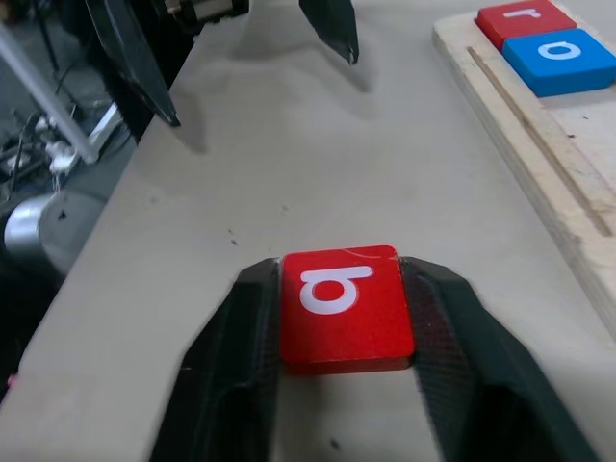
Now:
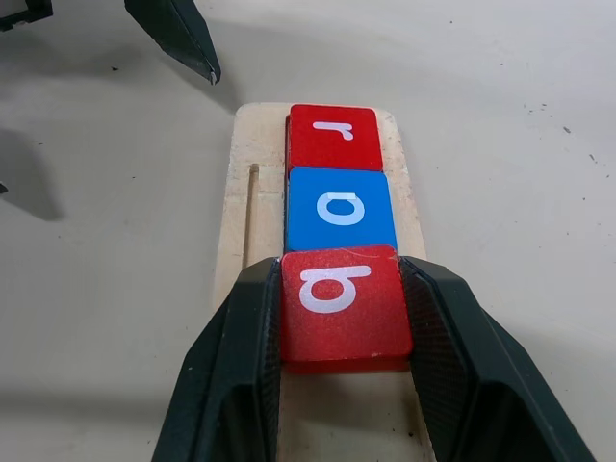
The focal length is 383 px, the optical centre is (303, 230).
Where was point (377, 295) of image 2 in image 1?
moved
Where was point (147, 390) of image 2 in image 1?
[443, 170]
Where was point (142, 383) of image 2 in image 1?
[438, 167]
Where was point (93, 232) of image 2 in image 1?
[361, 103]
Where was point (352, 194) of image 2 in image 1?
[563, 42]
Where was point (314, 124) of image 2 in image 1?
[504, 14]
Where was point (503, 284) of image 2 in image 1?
out of view
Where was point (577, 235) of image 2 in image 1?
out of view
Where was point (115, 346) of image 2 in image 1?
[408, 152]
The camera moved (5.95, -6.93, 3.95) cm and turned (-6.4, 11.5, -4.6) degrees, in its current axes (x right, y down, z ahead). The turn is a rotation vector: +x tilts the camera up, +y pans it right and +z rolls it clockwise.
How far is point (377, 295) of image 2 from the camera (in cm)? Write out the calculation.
In image 1: it moved, so can't triangulate
Depth: about 8.8 cm
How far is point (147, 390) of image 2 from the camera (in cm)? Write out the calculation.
In image 1: (443, 170)
Lens distortion: small
With the camera's turn undone = (443, 170) rotated by (6.4, -11.5, 4.6) degrees = (369, 138)
Shift in y = 138 - 390 = -252 px
Pixels from centre = 138 - 230 = -92 px
Depth = (focal length * move down - pixels from centre * move ahead) / shift = (383 * (-6.93) - (-92) * 3.95) / (-252) = (-2654.19 - (-363.4)) / (-252) = -2290.79 / (-252) = 9.1 cm
